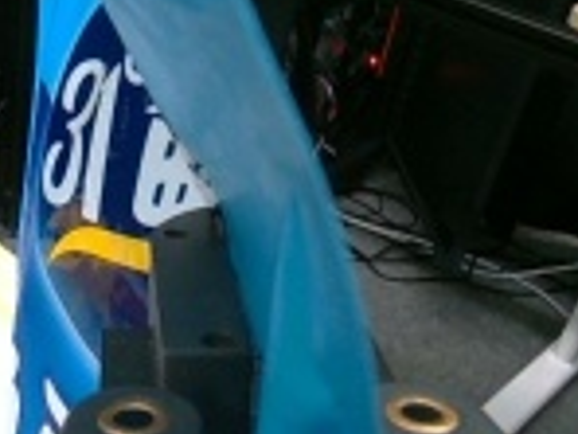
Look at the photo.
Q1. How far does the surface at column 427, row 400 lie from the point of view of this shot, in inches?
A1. 3.0 in

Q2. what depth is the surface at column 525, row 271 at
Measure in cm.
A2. 193.8 cm

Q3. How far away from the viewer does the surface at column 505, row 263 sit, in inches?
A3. 77.9 in

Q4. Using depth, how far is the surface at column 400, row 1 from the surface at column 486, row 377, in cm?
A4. 84.9 cm

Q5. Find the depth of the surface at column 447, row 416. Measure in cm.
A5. 7.4 cm

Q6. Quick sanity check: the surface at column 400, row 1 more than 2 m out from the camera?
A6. no

